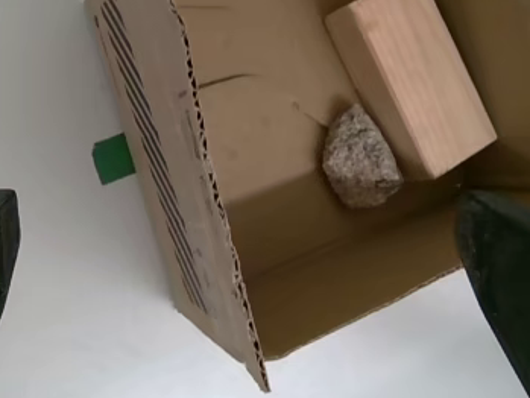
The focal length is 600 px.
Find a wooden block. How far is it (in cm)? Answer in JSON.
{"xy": [392, 40], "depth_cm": 37.7}
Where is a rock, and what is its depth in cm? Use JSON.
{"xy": [362, 172], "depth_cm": 38.2}
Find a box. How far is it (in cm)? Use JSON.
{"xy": [210, 2], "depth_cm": 38.2}
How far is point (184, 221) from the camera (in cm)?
28.8
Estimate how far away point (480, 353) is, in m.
0.44
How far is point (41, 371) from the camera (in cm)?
34.0
